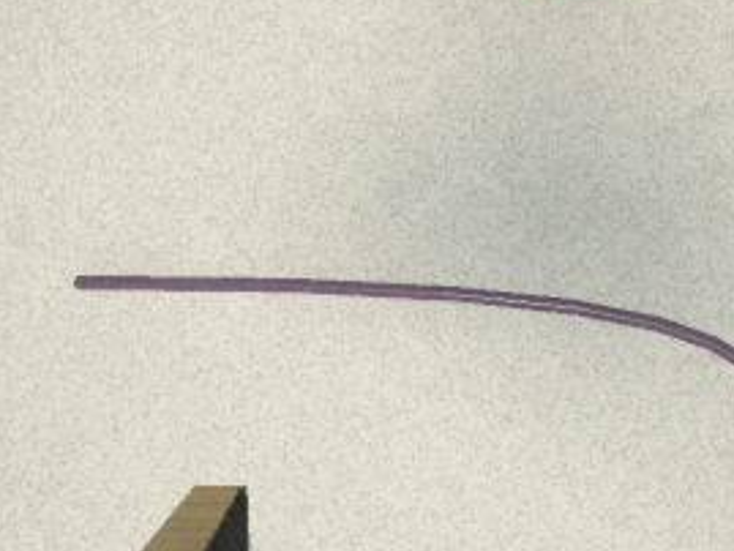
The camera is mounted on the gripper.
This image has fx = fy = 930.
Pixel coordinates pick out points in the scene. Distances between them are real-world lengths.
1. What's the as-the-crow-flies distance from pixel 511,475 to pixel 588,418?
About 34mm.
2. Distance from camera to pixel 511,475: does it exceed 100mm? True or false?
True.
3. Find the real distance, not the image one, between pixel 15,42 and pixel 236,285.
About 122mm.
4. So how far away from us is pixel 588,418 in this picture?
About 326mm.
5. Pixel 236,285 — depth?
About 341mm.
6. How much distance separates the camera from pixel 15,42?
About 355mm.
